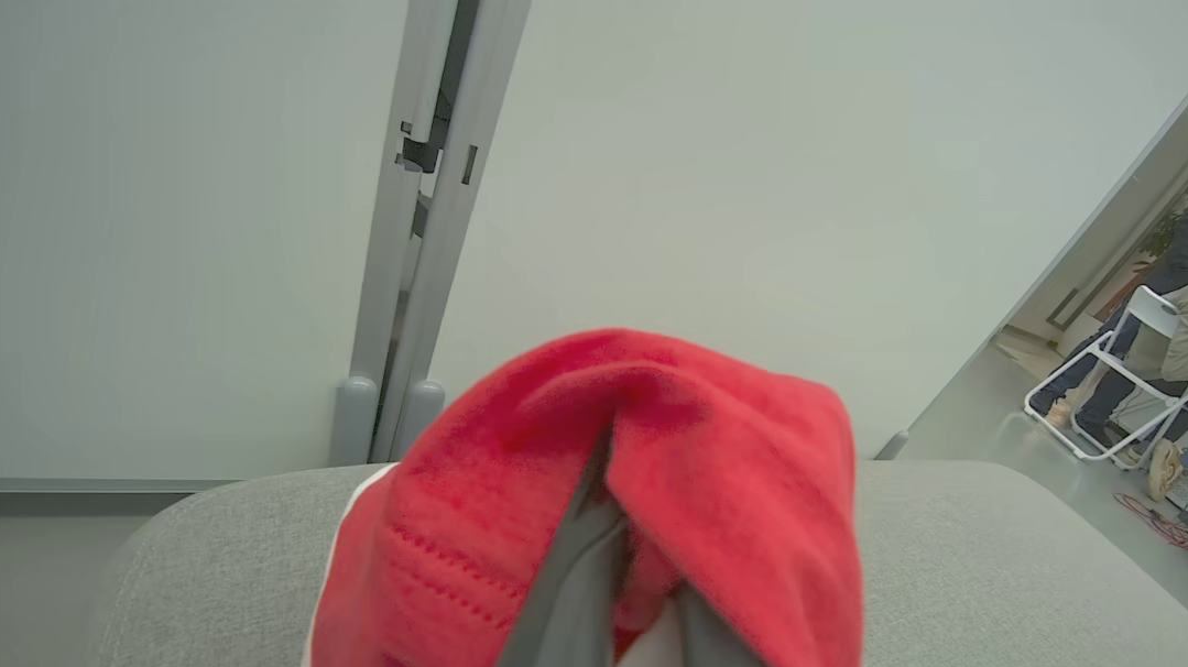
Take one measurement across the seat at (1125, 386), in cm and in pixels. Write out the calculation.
Actual size: about 44.8 cm
Edges: (1088, 346), (1166, 429)
Size in pixels = sqrt((1166 - 1088)^2 + (429 - 346)^2) = 114 px
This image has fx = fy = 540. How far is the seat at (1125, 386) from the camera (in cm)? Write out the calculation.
Distance from the camera = focal length * actual size / size in pixels = 540 * 44.8 / 114 = 212.2 cm
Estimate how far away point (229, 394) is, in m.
0.525
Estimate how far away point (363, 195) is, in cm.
46.1
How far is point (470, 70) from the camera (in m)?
0.432
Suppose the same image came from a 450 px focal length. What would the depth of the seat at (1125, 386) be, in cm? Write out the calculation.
Distance from the camera = focal length * actual size / size in pixels = 450 * 44.8 / 114 = 176.8 cm
